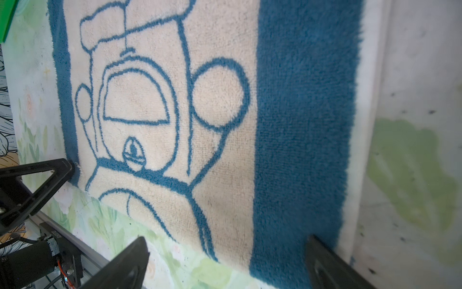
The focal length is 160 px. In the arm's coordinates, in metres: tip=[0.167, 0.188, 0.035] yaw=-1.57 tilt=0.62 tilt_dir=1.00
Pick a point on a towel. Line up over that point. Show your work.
Towel: at (217, 98)
Spot straight below the gripper: (242, 224)
Gap right in the picture ≈ -0.016 m
Gap up in the picture ≈ 0.081 m
Picture right, in the arm's axes = (cos(yaw), sin(yaw)) = (cos(-1.57), sin(-1.57)) = (0.001, -1.000)
Picture up, in the arm's axes = (-sin(yaw), cos(yaw)) = (1.000, 0.001)
Move = gap right * picture right + gap up * picture up = -0.016 * (0.001, -1.000) + 0.081 * (1.000, 0.001) = (0.081, 0.016) m
Goal = tip + move = (0.167, 0.188) + (0.081, 0.016) = (0.248, 0.204) m
Distance to move = sqrt(0.081^2 + 0.016^2) = 0.083 m
Lined up already (within 0.02 m)? 0.083 >= 0.02, so no
